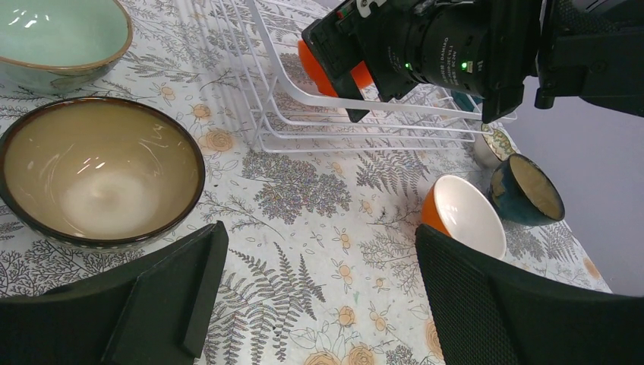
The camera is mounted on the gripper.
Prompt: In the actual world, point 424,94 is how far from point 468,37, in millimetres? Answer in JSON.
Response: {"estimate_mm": 458}

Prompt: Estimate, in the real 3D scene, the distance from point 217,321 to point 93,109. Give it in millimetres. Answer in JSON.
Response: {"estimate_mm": 175}

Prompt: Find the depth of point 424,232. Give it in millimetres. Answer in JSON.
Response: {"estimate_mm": 136}

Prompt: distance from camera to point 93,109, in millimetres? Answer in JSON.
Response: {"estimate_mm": 224}

